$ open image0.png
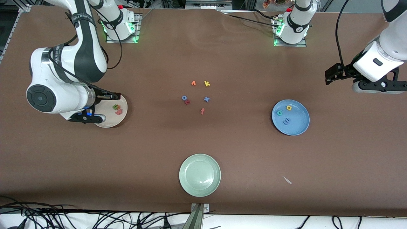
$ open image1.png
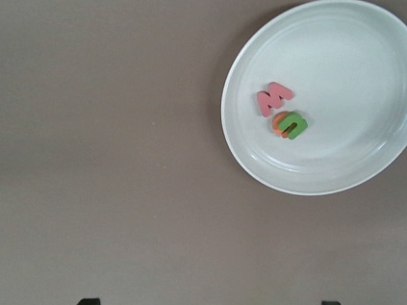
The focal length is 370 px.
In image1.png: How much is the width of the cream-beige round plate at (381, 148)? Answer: 7.8 inches
